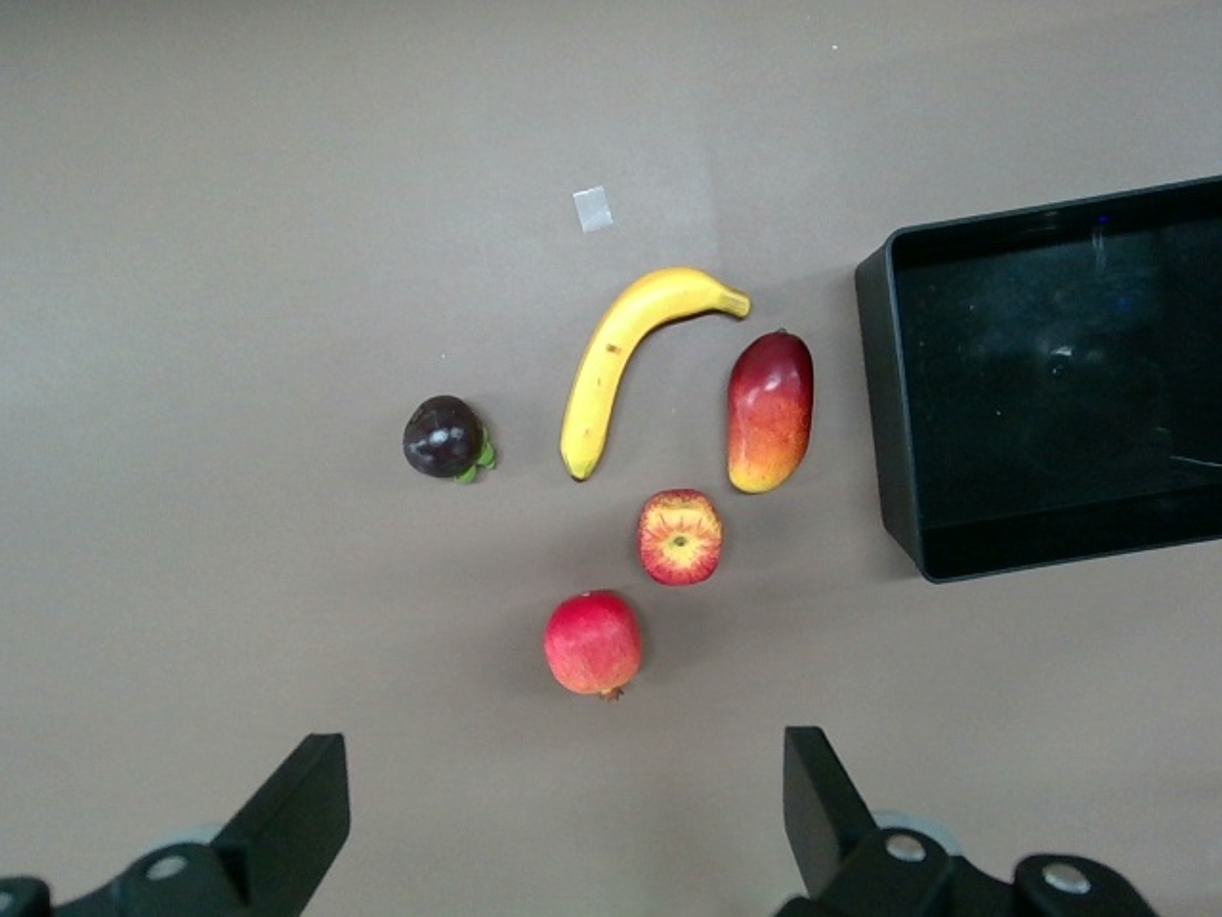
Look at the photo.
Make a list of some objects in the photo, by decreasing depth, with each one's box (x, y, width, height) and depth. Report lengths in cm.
- black plastic bin: [855, 178, 367, 403]; 58.4 cm
- silver tape piece: [573, 185, 40, 48]; 56.8 cm
- red apple: [544, 590, 98, 111]; 55.3 cm
- red apple: [638, 489, 86, 96]; 55.1 cm
- yellow banana: [559, 266, 191, 215]; 54.2 cm
- red mango: [727, 329, 88, 164]; 53.5 cm

